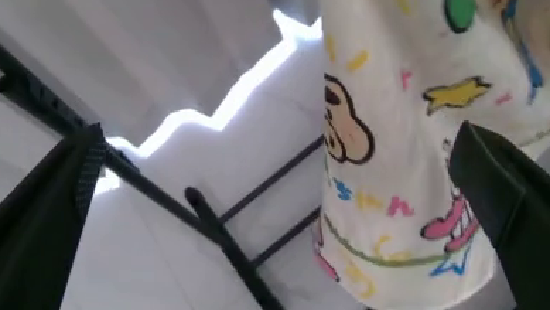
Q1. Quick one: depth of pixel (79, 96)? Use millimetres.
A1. 1067mm

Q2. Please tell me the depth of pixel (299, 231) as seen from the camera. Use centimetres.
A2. 104.8cm

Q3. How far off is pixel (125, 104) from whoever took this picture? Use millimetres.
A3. 1154mm

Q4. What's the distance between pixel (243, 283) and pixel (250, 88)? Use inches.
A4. 19.8in

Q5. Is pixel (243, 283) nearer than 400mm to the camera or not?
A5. nope

